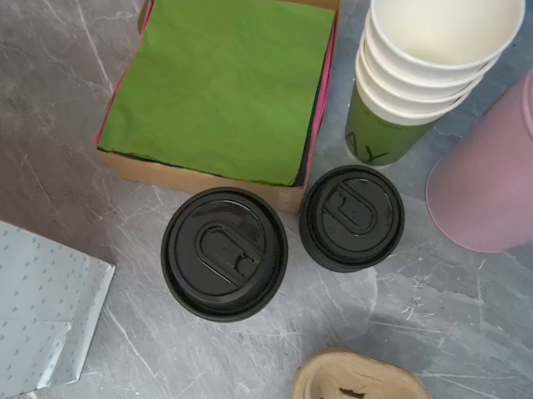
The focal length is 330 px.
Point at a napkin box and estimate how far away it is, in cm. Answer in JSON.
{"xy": [151, 170], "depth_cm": 33.0}
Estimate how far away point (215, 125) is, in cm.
32.9
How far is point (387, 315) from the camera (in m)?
0.314
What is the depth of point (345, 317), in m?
0.317
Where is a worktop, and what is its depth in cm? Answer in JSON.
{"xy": [189, 393], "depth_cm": 31.4}
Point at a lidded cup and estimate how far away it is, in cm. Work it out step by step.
Position in the image: (224, 253)
Opposite edges: (219, 321), (228, 188)
Apparent size = √((228 - 219)² + (321 - 188)²) = 133 px
Real size ≈ 8.6 cm
Distance from the camera = focal length · real size / apparent size = 330 · 8.6 / 133 = 21.3 cm
